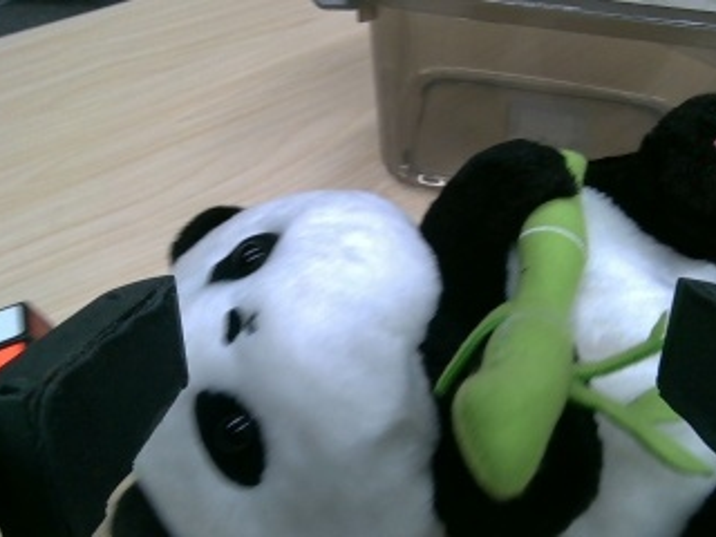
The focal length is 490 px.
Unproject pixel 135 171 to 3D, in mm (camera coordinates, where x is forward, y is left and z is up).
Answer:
(310, 141, 62)

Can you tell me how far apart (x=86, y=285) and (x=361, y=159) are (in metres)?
0.174

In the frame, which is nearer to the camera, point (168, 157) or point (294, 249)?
point (294, 249)

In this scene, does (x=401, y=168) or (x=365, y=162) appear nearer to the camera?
(x=401, y=168)

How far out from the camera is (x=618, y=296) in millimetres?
128

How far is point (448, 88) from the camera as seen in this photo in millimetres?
230

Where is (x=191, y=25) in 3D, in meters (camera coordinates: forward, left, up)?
(0.403, 0.138, 0.201)

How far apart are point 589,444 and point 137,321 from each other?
0.344 ft

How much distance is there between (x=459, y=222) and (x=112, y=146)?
0.275m

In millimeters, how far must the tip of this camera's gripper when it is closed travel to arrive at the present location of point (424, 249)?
28

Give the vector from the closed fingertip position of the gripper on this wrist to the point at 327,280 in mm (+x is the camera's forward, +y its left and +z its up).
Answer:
(14, 23, 3)

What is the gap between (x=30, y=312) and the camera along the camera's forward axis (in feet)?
0.631

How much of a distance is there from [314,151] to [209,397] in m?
0.219

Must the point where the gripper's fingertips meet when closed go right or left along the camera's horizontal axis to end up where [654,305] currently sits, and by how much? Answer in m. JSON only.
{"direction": "right", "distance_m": 0.064}

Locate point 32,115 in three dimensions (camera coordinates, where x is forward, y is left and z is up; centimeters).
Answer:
(34.3, 22.6, 10.7)

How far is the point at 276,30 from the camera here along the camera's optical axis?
397mm

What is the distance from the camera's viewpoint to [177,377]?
84 millimetres

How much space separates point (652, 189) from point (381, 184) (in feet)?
0.586

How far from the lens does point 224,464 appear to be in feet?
0.416

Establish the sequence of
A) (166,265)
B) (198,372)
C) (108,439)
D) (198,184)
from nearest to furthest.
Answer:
1. (108,439)
2. (198,372)
3. (166,265)
4. (198,184)

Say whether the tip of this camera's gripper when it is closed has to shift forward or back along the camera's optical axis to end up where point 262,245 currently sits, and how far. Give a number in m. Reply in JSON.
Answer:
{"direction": "forward", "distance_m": 0.032}

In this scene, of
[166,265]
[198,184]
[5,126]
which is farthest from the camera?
[5,126]

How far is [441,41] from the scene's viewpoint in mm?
210

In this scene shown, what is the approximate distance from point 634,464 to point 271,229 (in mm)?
115

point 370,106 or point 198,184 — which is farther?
point 370,106

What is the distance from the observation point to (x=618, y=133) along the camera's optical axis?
22.4 cm

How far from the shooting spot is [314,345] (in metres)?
0.120
